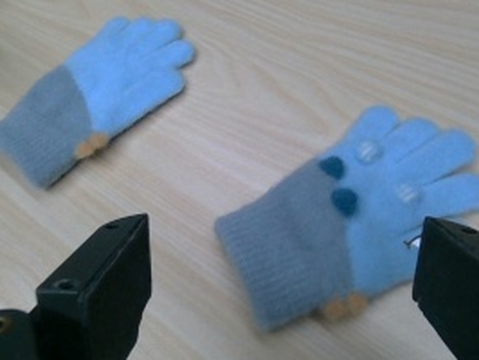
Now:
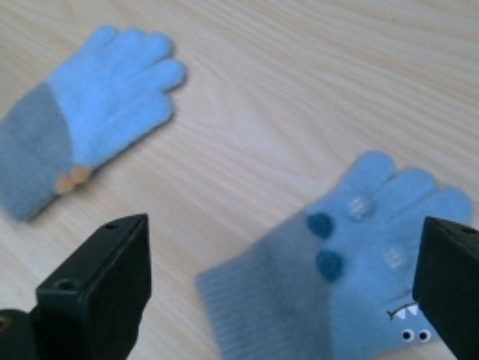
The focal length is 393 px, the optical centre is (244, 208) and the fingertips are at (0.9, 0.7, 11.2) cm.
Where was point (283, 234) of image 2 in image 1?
[298, 179]
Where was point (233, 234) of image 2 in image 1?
[247, 187]
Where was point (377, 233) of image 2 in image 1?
[387, 172]
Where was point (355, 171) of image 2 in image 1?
[362, 123]
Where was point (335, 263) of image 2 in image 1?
[350, 198]
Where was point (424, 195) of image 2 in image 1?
[428, 138]
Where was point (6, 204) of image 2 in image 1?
[28, 168]
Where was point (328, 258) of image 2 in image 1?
[343, 193]
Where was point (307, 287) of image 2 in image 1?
[323, 223]
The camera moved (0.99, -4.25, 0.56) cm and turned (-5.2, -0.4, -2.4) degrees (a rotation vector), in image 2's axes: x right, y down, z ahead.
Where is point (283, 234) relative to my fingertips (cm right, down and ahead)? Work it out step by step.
Same point in image 1: (298, 179)
Lens distortion: small
Without the rotation = (298, 179) rotated by (5.2, 0.4, 2.4) degrees = (303, 145)
Disparity in y = 145 - 234 = -89 px
Pixels from centre = 145 - 208 = -63 px
Depth = (focal length * move down - pixels from centre * move ahead) / disparity = (393 * (-4.25) - (-63) * 0.56) / (-89) = (-1670.25 - (-35.28)) / (-89) = -1634.97 / (-89) = 18.4 cm
Right of the camera = (x - centre x) * depth / focal length = (283 - 244) * 18.4 / 393 = 1.8 cm
Down from the camera = (y - centre y) * depth / focal length = (234 - 208) * 18.4 / 393 = 1.2 cm
From the fingertips = (right, down, depth) - fingertips = (1.8, 1.2, 18.4) - (0.9, 0.7, 11.2) = (0.9, 0.5, 7.2) cm
Between the fingers? no
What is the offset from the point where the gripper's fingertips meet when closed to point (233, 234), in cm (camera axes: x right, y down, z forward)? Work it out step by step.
Same point in image 1: (247, 187)
Lens distortion: small
Without the rotation = (247, 187) rotated by (5.2, 0.4, 2.4) degrees = (251, 151)
Disparity in y = 151 - 234 = -83 px
Pixels from centre = 151 - 208 = -57 px
Depth = (focal length * move down - pixels from centre * move ahead) / disparity = (393 * (-4.25) - (-57) * 0.56) / (-83) = (-1670.25 - (-31.92)) / (-83) = -1638.33 / (-83) = 19.7 cm
Right of the camera = (x - centre x) * depth / focal length = (233 - 244) * 19.7 / 393 = -0.6 cm
Down from the camera = (y - centre y) * depth / focal length = (234 - 208) * 19.7 / 393 = 1.3 cm
From the fingertips = (right, down, depth) - fingertips = (-0.6, 1.3, 19.7) - (0.9, 0.7, 11.2) = (-1.5, 0.6, 8.5) cm
Between the fingers? no
